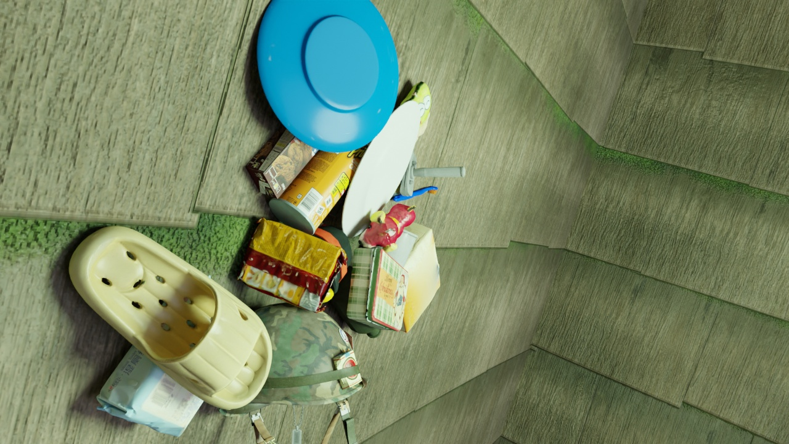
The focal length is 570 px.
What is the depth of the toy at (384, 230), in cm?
94.2
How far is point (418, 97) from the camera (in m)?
1.001
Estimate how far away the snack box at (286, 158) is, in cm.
76.9
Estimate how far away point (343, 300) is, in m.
1.003
